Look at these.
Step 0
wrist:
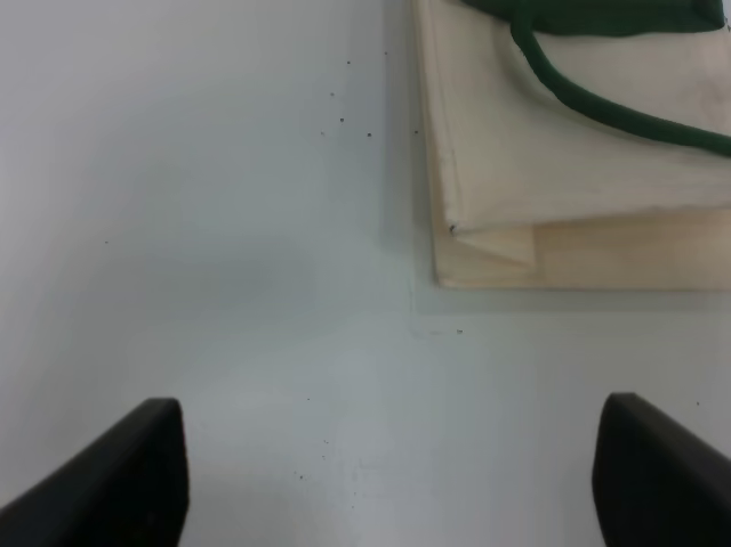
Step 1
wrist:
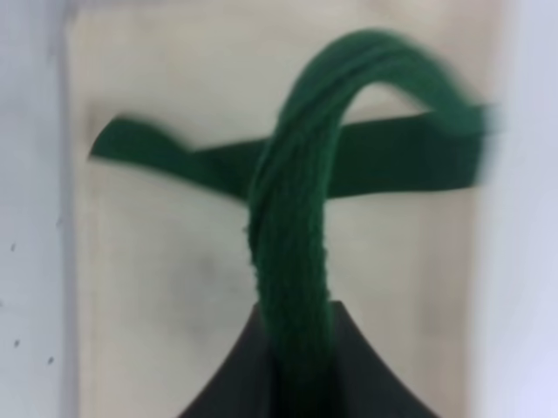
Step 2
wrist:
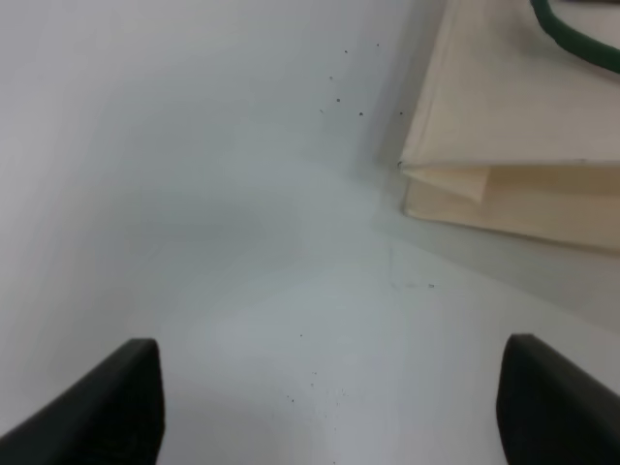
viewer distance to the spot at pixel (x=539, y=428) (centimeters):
10.6
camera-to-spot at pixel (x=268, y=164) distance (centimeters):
45.6
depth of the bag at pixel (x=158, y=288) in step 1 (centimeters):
33.7
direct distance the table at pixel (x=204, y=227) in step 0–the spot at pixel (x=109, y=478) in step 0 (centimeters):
35.9
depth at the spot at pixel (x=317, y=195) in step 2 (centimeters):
44.2
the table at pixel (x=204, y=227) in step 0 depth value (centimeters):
44.0
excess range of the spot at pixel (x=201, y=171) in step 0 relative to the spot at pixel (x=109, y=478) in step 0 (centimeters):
37.0
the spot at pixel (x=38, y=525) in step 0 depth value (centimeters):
8.2
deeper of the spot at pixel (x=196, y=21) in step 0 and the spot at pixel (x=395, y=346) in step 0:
spot at pixel (x=196, y=21) in step 0
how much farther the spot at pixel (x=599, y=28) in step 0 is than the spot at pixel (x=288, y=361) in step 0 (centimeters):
10.2
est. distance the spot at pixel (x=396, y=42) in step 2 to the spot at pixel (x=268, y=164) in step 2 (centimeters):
17.8
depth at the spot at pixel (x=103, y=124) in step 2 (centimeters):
47.1
